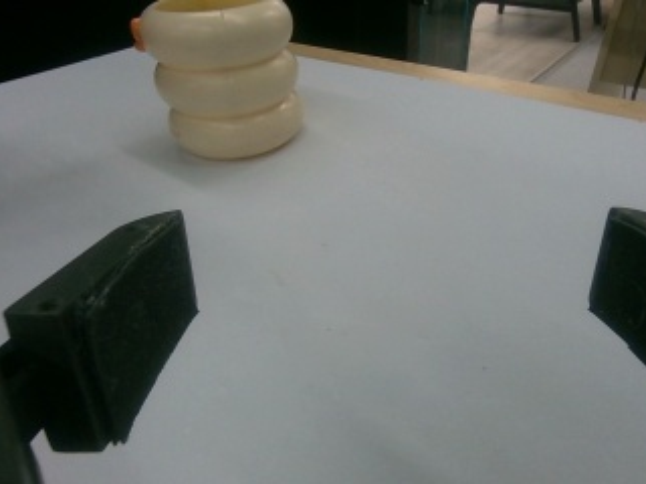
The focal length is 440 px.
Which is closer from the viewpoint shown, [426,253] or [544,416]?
[544,416]

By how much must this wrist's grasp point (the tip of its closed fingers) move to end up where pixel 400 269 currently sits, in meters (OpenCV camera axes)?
(0.021, 0.007, 0.111)

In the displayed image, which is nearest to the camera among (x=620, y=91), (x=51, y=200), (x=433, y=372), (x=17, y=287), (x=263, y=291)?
(x=433, y=372)

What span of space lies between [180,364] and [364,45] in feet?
4.77

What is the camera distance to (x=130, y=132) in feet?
1.28

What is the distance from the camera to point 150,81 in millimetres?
493

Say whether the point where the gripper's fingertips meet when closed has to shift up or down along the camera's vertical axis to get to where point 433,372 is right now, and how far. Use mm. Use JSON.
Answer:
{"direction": "down", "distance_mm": 46}

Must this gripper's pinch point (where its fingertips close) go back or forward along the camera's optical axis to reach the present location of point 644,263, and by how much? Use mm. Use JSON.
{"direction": "back", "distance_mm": 38}

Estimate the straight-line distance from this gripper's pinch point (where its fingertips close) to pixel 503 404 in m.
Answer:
0.09

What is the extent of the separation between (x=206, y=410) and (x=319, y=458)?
4.9 cm

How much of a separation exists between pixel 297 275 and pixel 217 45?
156mm

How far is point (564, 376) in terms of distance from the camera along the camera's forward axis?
0.16 meters

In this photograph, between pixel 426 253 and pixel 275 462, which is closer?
pixel 275 462

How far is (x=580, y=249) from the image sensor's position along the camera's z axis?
0.22m

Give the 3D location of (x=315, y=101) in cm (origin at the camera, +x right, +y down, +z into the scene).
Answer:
(-0.6, -13.2, 41.3)

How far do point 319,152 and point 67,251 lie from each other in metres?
0.17

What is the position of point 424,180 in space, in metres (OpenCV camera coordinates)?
(0.068, -0.041, 0.287)

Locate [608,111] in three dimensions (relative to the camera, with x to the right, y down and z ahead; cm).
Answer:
(27.3, -12.5, 39.5)

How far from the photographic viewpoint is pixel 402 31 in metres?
1.50

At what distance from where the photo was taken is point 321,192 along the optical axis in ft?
0.94

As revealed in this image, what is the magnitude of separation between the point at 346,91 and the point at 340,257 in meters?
0.25

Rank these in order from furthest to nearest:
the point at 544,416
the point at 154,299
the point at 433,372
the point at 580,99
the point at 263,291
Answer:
1. the point at 580,99
2. the point at 263,291
3. the point at 433,372
4. the point at 544,416
5. the point at 154,299

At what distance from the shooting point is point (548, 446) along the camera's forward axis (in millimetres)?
144

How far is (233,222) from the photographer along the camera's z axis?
0.27 metres

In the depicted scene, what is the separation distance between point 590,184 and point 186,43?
0.27m

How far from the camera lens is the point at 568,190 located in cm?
26.1
